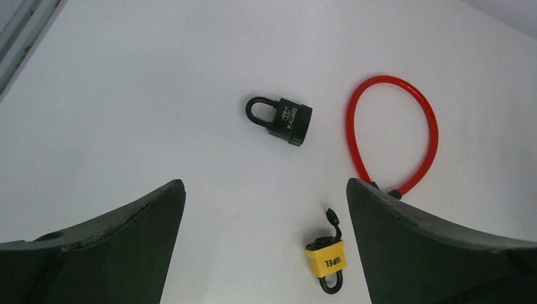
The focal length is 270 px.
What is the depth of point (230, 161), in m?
0.35
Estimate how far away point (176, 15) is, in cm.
38.4
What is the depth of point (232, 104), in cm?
37.3
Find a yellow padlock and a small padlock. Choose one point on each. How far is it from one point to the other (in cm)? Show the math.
Yellow padlock: pixel (325, 253), depth: about 32.7 cm
Small padlock: pixel (287, 126), depth: about 36.0 cm
Gap across the image: about 16.2 cm
Depth gap = 36.0 - 32.7 = 3.3 cm
Total distance = sqrt(gap across the image^2 + depth gap^2) = sqrt(16.2^2 + 3.3^2) = 16.5 cm
